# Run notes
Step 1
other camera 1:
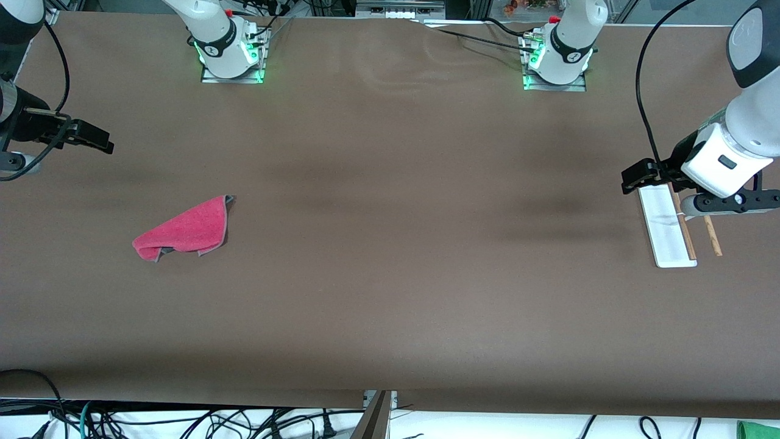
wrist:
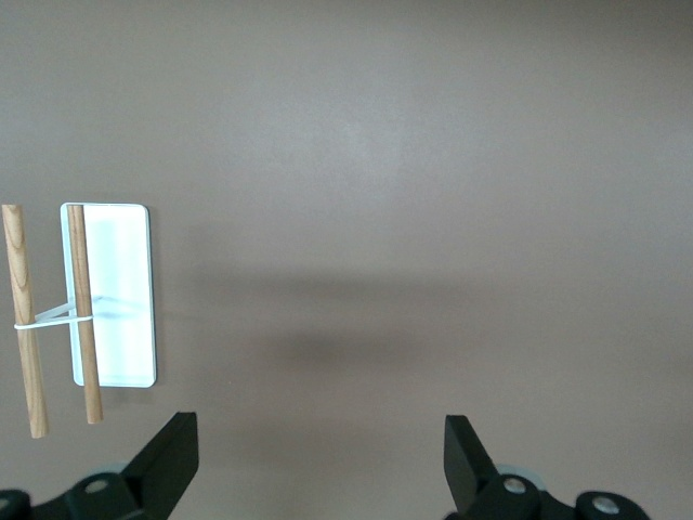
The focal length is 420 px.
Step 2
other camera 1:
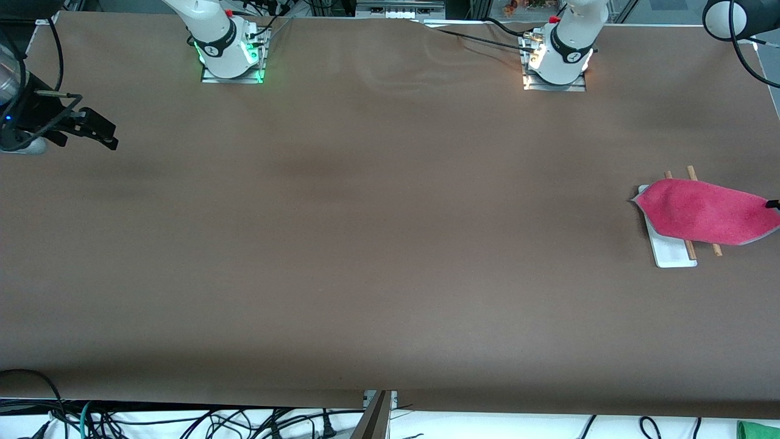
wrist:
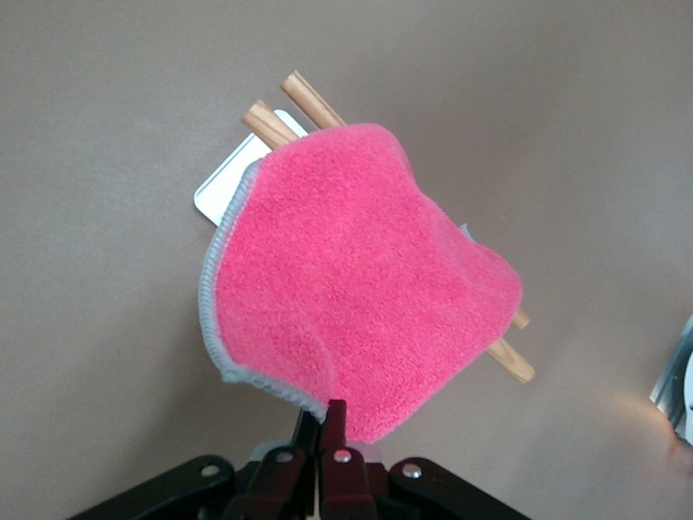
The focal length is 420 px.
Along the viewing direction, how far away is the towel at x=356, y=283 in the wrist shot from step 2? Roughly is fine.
It's 19 cm away.
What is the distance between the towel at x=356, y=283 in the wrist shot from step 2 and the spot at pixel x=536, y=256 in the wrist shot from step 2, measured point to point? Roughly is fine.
Around 32 cm, point to point.
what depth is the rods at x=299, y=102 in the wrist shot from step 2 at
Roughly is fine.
It's 24 cm away.
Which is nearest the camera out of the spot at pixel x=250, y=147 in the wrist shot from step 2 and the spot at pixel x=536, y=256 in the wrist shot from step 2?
It looks like the spot at pixel x=250, y=147 in the wrist shot from step 2 is nearer.
